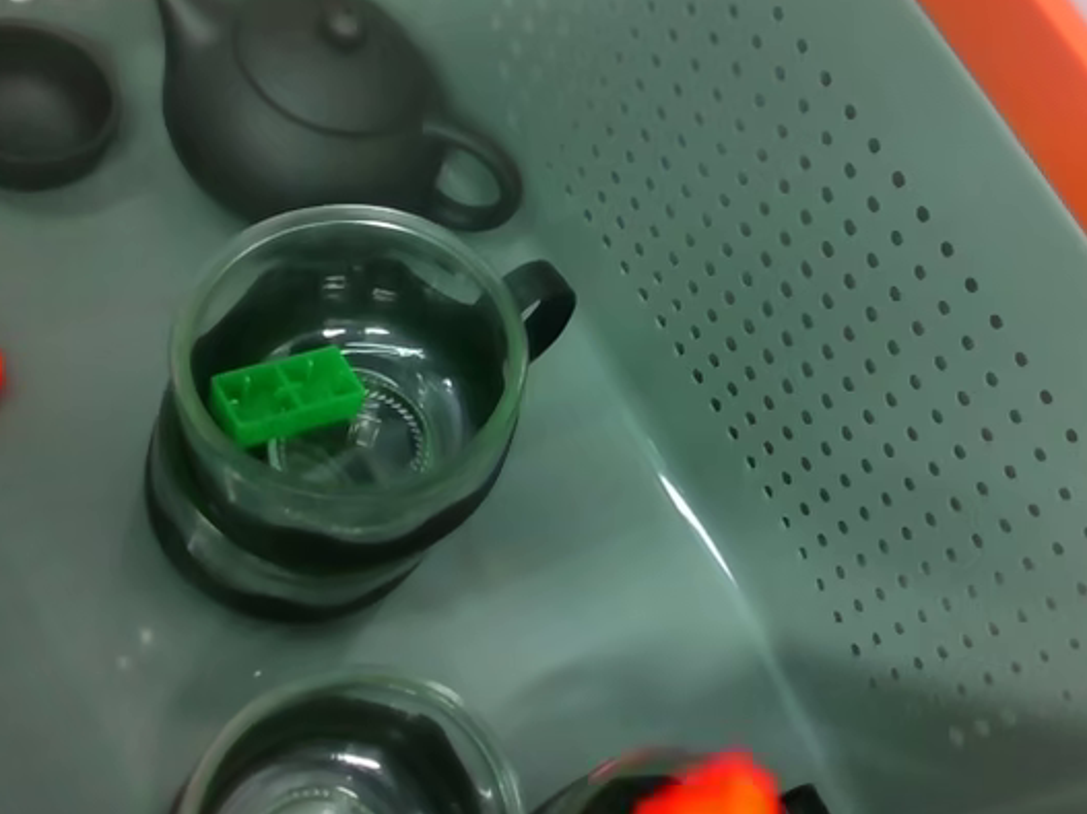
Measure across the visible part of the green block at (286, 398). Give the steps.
Actual span ≈ 1.8 cm
Opposite edges: (276, 359), (296, 435)
Apparent span = √((296 - 276)² + (435 - 359)²) = 79 px
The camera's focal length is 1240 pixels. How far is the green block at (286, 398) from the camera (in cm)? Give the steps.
Depth = focal length · actual span / apparent span = 1240 · 1.8 / 79 = 28.3 cm
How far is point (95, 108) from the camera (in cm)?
35.2
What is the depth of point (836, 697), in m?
0.373
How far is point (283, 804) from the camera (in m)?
0.287
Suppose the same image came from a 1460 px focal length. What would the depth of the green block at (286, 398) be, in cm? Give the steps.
Depth = focal length · actual span / apparent span = 1460 · 1.8 / 79 = 33.3 cm
